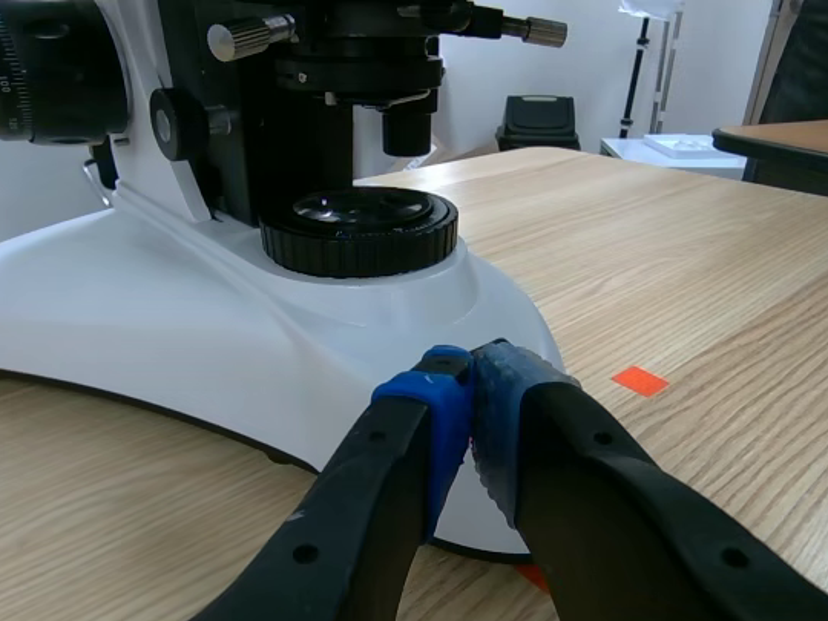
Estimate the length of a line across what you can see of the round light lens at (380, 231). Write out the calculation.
Physical size ≈ 6.1 cm
Edge pixels: (261, 236), (457, 228)
Apparent size = √((457 - 261)² + (236 - 228)²) = 196 px
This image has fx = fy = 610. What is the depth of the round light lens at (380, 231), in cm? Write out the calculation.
Distance = focal length · physical size / apparent size = 610 · 6.1 / 196 = 19.0 cm
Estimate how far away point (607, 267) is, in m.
0.393
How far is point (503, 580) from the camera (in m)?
0.176
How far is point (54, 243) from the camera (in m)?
0.245
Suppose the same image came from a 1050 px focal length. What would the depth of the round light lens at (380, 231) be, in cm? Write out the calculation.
Distance = focal length · physical size / apparent size = 1050 · 6.1 / 196 = 32.7 cm
